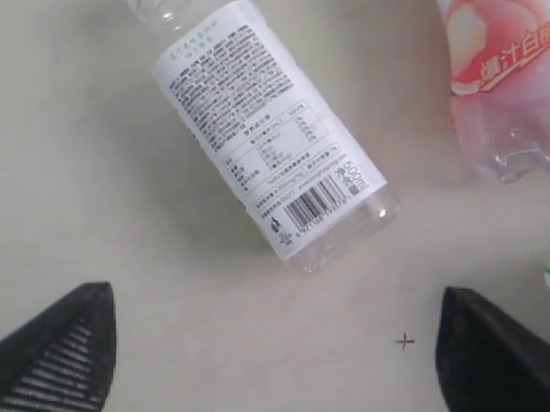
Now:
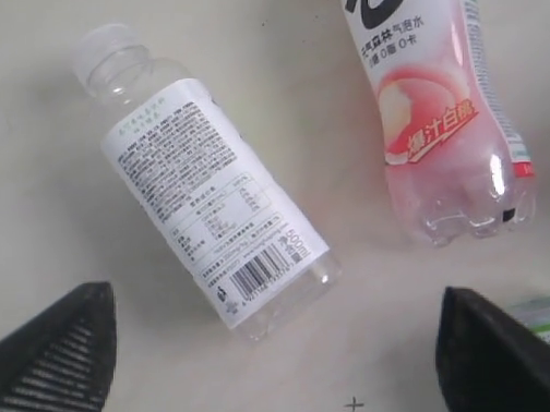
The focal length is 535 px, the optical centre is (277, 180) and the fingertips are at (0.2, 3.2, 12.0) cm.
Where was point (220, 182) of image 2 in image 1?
[275, 110]
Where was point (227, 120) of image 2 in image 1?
[282, 45]
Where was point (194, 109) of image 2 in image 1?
[249, 33]
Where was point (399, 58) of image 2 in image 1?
out of view
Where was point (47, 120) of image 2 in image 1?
[96, 46]
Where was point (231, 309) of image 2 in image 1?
[285, 240]
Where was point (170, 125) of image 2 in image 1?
[224, 50]
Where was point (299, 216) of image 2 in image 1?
[356, 148]
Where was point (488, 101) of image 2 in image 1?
out of view
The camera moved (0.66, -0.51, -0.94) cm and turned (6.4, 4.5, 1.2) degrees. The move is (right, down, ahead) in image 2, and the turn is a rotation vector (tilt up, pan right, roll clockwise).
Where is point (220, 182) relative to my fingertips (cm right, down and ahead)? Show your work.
Same point in image 1: (275, 110)
Lens distortion: small
Corrected for the turn = (275, 110) rotated by (-6.4, -4.5, -1.2) degrees = (232, 171)
Disparity in x = 232 − 220 = 12 px
Pixels from centre = 232 − 277 = -45 px
Depth = (focal length × move right − pixels from centre × move ahead) ÷ disparity = (535 × 0.66 − (-45) × (-0.94)) ÷ 12 = (353.1 − 42.3) ÷ 12 = 310.8 ÷ 12 = 25.9 cm
Right of the camera = (x − centre x) × depth ÷ focal length = (220 − 277) × 25.9 ÷ 535 = -2.8 cm
Down from the camera = (y − centre y) × depth ÷ focal length = (182 − 180) × 25.9 ÷ 535 = 0.1 cm
From the fingertips = (right, down, depth) − fingertips = (-2.8, 0.1, 25.9) − (0.2, 3.2, 12.0) = (-3.0, -3.1, 13.9) cm
If I closed now, would that point be between the fingertips? no
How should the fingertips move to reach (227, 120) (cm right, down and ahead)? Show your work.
Same point in image 1: (282, 45)
Lens distortion: small
Corrected for the turn = (282, 45) rotated by (-6.4, -4.5, -1.2) degrees = (238, 107)
Disparity in y = 107 − 120 = -13 px
Pixels from centre = 107 − 180 = -73 px
Depth = (focal length × move down − pixels from centre × move ahead) ÷ disparity = (535 × (-0.51) − (-73) × (-0.94)) ÷ (-13) = (-272.85 − 68.62) ÷ (-13) = -341.47 ÷ (-13) = 26.3 cm
Right of the camera = (x − centre x) × depth ÷ focal length = (227 − 277) × 26.3 ÷ 535 = -2.5 cm
Down from the camera = (y − centre y) × depth ÷ focal length = (120 − 180) × 26.3 ÷ 535 = -2.9 cm
From the fingertips = (right, down, depth) − fingertips = (-2.5, -2.9, 26.3) − (0.2, 3.2, 12.0) = (-2.7, -6.1, 14.3) cm
If I closed now, would that point be between the fingertips? no
